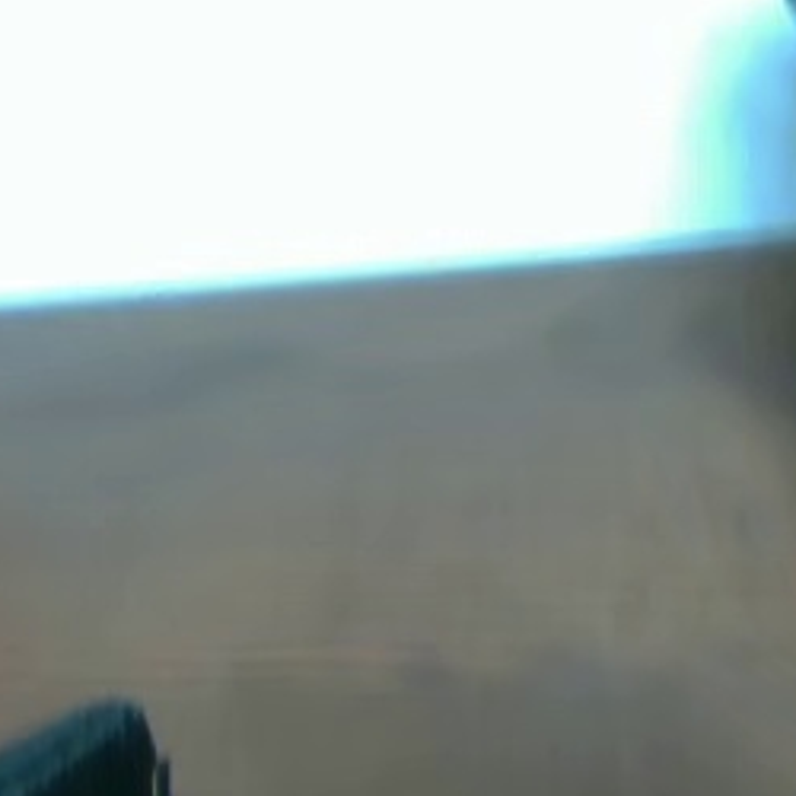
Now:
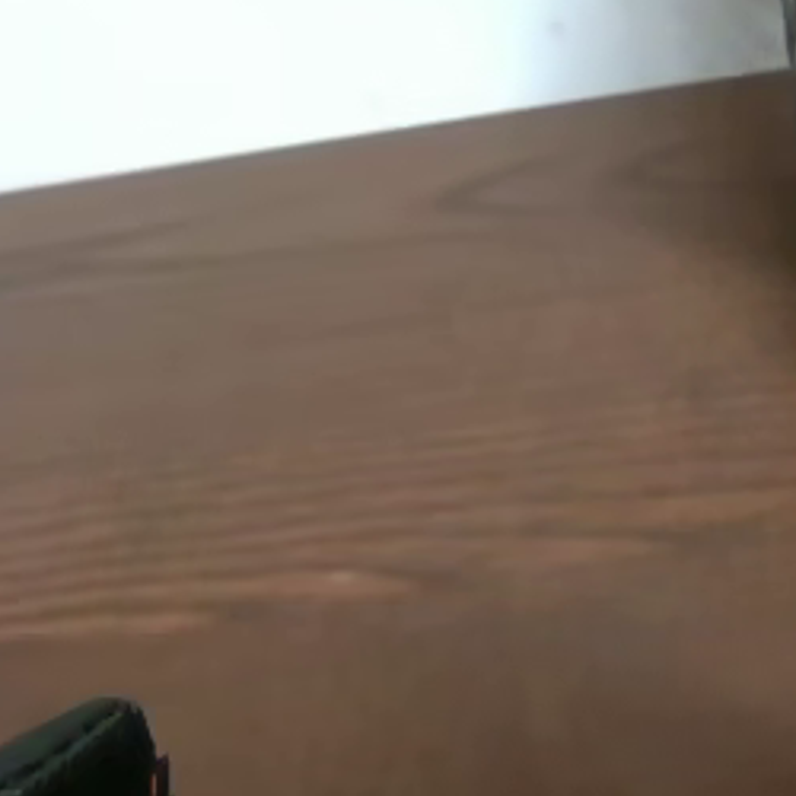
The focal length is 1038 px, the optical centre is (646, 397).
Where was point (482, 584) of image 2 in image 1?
[580, 666]
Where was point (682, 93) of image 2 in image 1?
[744, 248]
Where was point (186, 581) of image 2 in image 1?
[372, 641]
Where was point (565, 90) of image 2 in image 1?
[648, 237]
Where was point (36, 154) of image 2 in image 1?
[223, 255]
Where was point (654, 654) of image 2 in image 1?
[696, 730]
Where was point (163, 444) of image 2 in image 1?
[345, 529]
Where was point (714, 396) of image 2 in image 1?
[750, 535]
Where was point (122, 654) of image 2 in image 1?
[332, 692]
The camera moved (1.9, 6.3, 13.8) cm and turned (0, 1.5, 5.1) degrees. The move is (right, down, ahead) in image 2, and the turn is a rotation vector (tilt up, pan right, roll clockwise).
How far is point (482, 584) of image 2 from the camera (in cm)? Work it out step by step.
Match in image 1: (580, 666)
Lens distortion: small
Without the rotation = (580, 666) rotated by (0, -1.5, -5.1) degrees = (577, 672)
Shift in x = 577 - 482 = 95 px
Pixels from centre = 577 - 646 = -69 px
Depth = (focal length * move right - pixels from centre * move ahead) / shift = (1038 * 1.9 - (-69) * 13.8) / 95 = (1972.2 - (-952.2)) / 95 = 2924.4 / 95 = 30.8 cm
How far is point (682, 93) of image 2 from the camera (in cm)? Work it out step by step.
Match in image 1: (744, 248)
Lens distortion: small
Without the rotation = (744, 248) rotated by (0, -1.5, -5.1) degrees = (703, 241)
Shift in y = 241 - 93 = 148 px
Pixels from centre = 241 - 397 = -156 px
Depth = (focal length * move down - pixels from centre * move ahead) / shift = (1038 * 6.3 - (-156) * 13.8) / 148 = (6539.4 - (-2152.8)) / 148 = 8692.2 / 148 = 58.7 cm
